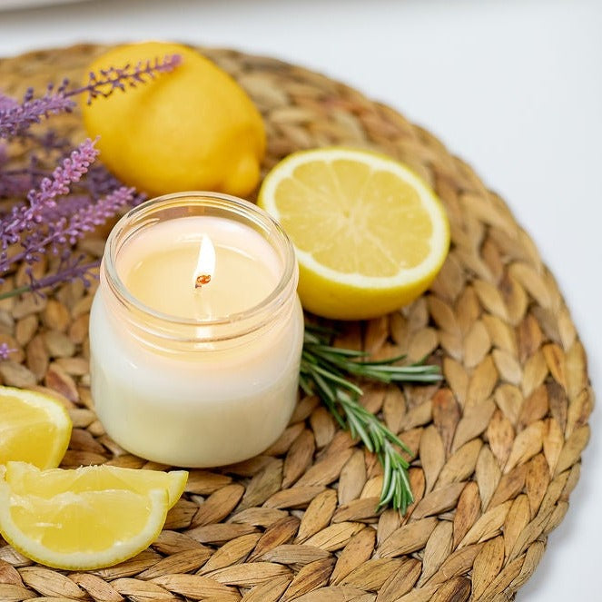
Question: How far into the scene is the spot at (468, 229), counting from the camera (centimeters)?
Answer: 59.9 cm from the camera.

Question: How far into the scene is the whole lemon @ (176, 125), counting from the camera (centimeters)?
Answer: 55.7 cm from the camera.

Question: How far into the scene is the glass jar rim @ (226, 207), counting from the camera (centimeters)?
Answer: 52.0 cm from the camera.

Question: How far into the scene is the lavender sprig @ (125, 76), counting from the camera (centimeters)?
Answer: 53.8 cm from the camera.

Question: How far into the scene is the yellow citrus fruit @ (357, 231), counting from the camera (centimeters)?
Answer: 55.8 cm from the camera.

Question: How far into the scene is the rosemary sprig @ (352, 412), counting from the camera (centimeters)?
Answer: 53.8 cm from the camera.

